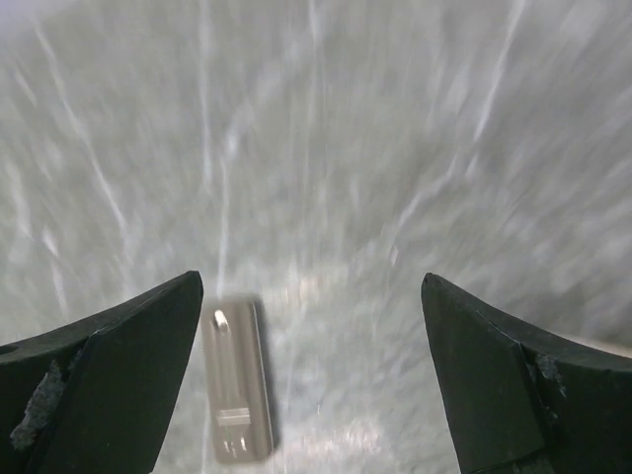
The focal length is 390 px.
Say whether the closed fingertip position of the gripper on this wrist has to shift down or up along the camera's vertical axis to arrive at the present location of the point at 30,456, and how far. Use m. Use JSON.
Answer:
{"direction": "down", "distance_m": 0.021}

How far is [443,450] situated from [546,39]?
0.326 meters

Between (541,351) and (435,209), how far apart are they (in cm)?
24.2

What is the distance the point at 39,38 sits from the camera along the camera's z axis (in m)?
0.465

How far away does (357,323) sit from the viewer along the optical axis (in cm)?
31.3

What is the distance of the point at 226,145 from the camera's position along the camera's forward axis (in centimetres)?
37.0

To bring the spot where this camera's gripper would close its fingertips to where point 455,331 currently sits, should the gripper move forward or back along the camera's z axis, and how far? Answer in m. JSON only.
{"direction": "back", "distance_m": 0.040}

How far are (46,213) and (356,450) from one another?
401 millimetres

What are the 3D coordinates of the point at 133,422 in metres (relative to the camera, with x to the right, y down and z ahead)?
(-0.049, 0.048, 0.099)

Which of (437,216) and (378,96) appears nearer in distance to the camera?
(437,216)

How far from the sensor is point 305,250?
33.4cm

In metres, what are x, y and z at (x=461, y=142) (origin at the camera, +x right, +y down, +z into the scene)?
(0.111, -0.074, 0.310)

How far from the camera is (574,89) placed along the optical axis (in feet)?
0.960

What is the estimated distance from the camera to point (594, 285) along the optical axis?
0.889ft

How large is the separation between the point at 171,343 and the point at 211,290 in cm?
23.7

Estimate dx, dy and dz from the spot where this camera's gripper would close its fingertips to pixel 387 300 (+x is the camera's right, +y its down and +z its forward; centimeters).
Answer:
(5.6, 3.4, 16.0)

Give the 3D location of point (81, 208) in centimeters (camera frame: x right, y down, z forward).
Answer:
(-25.7, -2.8, 41.0)

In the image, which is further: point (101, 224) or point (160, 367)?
point (101, 224)

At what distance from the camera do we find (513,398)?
7.6 cm

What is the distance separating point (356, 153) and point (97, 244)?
0.921 ft

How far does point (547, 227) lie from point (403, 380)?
157 mm

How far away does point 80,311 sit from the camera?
1.283 feet

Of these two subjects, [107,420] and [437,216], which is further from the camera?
[437,216]

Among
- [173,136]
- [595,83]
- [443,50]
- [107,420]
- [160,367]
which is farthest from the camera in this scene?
[173,136]

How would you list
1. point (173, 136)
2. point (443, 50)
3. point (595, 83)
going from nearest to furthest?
point (595, 83) < point (443, 50) < point (173, 136)

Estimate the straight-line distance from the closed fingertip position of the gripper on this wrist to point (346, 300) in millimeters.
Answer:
174

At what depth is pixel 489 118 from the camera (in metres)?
0.307
